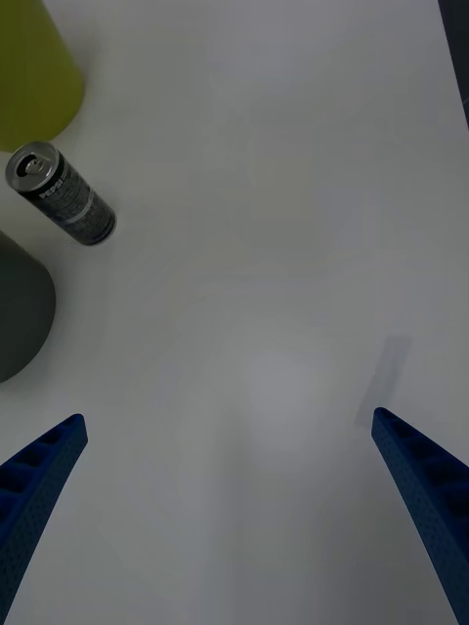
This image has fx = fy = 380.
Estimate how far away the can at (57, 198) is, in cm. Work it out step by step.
Actual span ≈ 4.9 cm
Endpoints: (43, 213), (80, 175)
Apparent span = √((80 - 43)² + (213 - 175)²) = 53 px
Distance = focal length × actual span / apparent span = 380 × 4.9 / 53 = 35.1 cm
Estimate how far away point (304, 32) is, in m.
0.440
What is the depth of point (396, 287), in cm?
33.4
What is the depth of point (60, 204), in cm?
34.8
